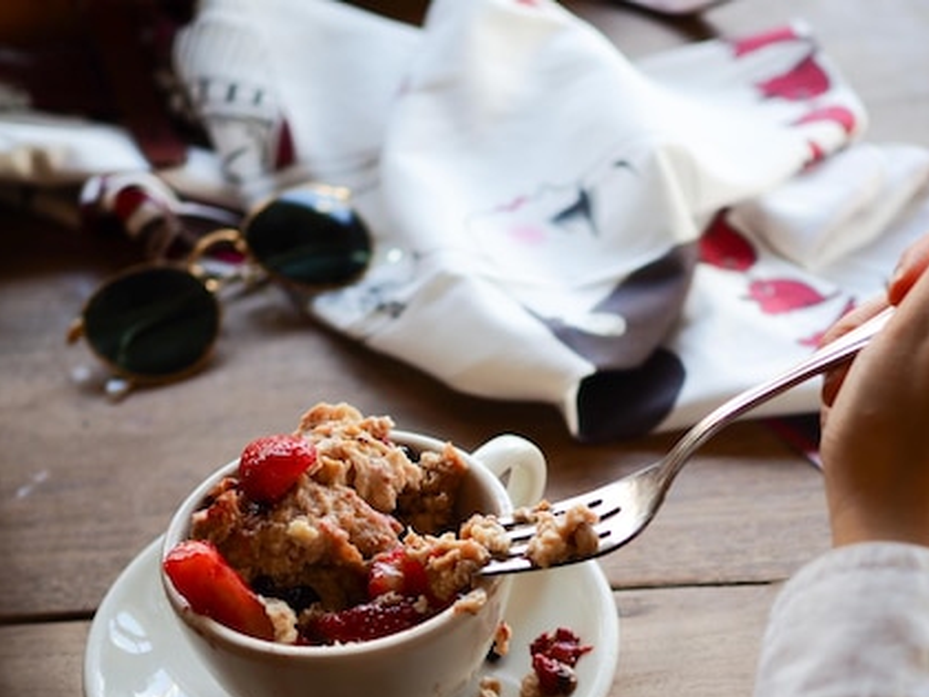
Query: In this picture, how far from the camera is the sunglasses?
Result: About 33.1 inches from the camera.
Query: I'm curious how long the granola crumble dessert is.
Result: Roughly 3.7 inches at its longest.
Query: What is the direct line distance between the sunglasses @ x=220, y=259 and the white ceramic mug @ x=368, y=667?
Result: Close to 13.5 inches.
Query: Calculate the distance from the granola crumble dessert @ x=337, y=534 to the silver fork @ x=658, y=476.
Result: About 3.7 inches apart.
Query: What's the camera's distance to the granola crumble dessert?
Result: Estimated at 22.5 inches.
